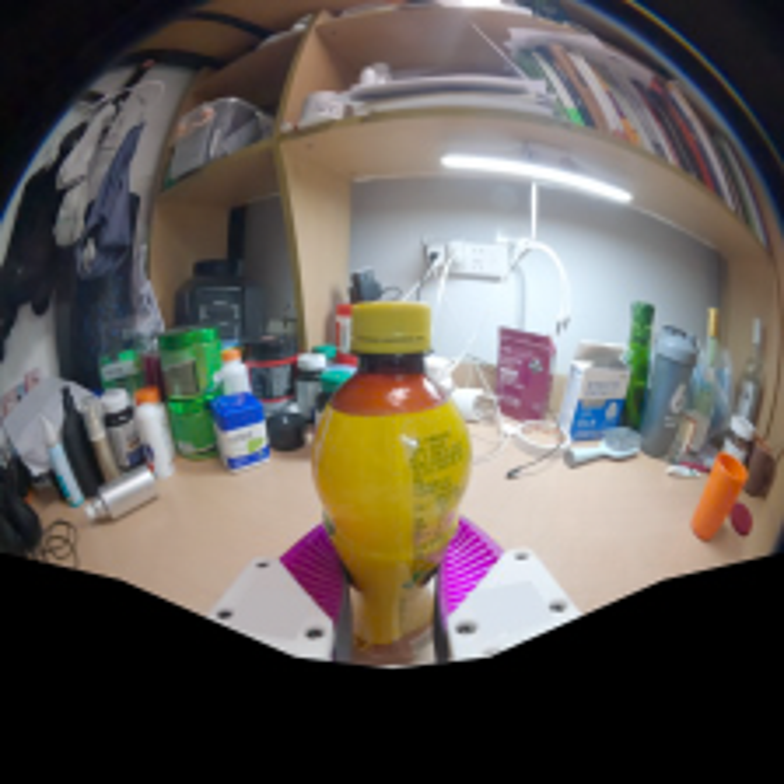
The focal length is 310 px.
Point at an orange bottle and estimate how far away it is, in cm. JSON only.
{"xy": [390, 453], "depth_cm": 7.6}
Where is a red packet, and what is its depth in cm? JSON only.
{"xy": [526, 362], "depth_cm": 48.6}
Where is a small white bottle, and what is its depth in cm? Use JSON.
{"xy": [152, 414], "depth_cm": 28.9}
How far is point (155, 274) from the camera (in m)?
0.48
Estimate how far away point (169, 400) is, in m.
0.33
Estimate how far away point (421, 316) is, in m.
0.08
